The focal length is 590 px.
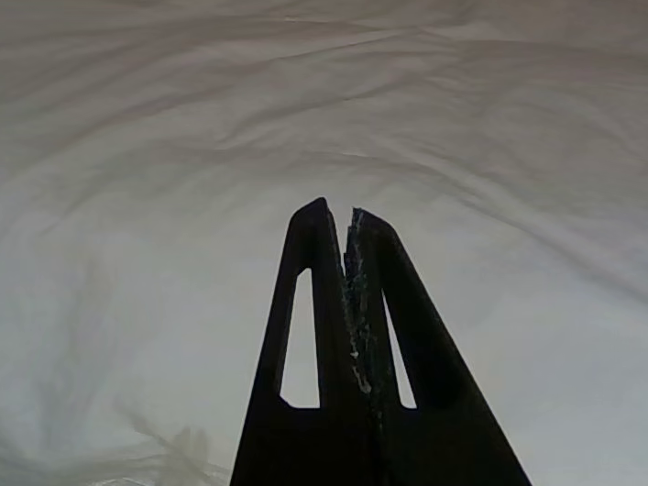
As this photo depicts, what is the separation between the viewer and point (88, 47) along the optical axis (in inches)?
22.48

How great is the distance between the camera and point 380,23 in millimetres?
683

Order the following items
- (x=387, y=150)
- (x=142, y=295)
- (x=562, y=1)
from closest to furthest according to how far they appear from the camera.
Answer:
(x=142, y=295) < (x=387, y=150) < (x=562, y=1)

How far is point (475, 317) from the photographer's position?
0.410 meters

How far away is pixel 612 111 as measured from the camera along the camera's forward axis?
1.805 feet

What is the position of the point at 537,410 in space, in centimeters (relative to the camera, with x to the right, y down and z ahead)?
(14.6, 11.5, 40.8)

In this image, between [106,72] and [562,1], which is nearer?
[106,72]

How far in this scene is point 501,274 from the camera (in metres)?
0.418

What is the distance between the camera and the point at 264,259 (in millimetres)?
405

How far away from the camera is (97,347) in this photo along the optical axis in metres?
0.394

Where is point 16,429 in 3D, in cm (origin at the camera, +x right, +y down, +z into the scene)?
(-22.0, 13.4, 41.1)

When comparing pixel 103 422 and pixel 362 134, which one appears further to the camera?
pixel 362 134

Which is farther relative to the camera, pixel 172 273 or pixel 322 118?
pixel 322 118

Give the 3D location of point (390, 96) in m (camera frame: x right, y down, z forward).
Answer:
(0.060, -0.134, 0.547)

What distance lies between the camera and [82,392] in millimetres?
401

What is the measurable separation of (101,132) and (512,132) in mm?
344

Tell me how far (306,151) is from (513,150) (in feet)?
0.566

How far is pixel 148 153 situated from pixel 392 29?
34.7cm

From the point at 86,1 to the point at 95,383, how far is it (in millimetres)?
455

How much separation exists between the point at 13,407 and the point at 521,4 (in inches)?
28.23

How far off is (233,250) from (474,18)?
18.56 inches

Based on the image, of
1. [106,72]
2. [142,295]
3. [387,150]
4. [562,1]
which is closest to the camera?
[142,295]

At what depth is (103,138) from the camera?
46.0 cm
